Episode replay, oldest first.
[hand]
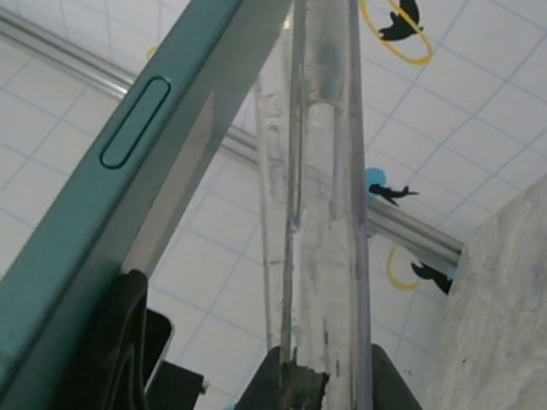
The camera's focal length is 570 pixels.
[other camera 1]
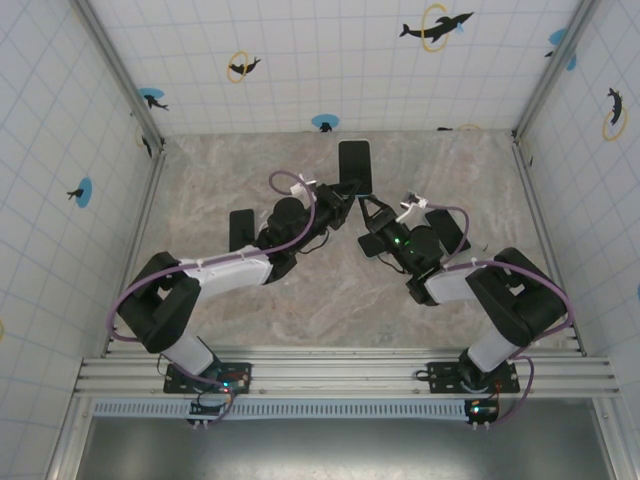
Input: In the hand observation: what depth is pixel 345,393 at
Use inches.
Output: 2.8 inches.
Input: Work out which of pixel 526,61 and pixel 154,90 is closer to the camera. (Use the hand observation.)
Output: Pixel 154,90.
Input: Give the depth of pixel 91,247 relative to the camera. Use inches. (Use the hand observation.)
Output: 3.4 inches.
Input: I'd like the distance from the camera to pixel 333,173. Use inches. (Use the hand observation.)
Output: 3.2 inches.
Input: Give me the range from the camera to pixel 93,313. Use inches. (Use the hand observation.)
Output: 3.8 inches.
